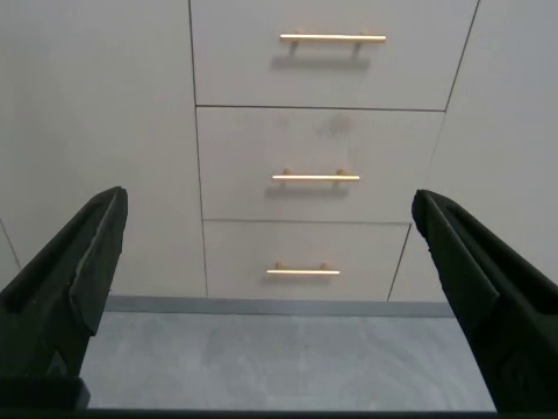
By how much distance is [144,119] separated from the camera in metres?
0.595

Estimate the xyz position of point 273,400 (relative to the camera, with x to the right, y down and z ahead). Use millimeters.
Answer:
(-11, 363, 723)

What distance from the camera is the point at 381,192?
2.330ft

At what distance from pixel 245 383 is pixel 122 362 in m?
0.258

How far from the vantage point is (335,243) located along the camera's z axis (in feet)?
2.555

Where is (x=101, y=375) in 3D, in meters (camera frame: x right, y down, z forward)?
(-0.357, 0.334, 0.734)

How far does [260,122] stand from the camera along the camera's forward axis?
612 millimetres

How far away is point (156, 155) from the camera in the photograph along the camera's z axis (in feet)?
2.081

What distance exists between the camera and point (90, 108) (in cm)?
57.7

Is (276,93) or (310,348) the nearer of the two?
(276,93)

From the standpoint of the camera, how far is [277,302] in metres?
0.876

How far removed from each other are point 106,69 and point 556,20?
64.3 centimetres

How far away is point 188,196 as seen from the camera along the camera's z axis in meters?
0.687

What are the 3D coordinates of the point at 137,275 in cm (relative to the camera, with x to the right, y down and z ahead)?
(-30.7, 14.3, 80.2)

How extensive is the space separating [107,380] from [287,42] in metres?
0.701

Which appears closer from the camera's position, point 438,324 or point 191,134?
point 191,134

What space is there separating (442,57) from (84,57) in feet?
1.723

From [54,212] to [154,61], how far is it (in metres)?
0.364

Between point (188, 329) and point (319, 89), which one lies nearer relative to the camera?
point (319, 89)

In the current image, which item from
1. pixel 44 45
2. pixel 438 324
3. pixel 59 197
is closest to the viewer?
pixel 44 45

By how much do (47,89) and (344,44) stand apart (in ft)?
1.488

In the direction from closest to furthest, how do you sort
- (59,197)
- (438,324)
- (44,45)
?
1. (44,45)
2. (59,197)
3. (438,324)

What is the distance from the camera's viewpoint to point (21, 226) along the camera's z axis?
706 mm
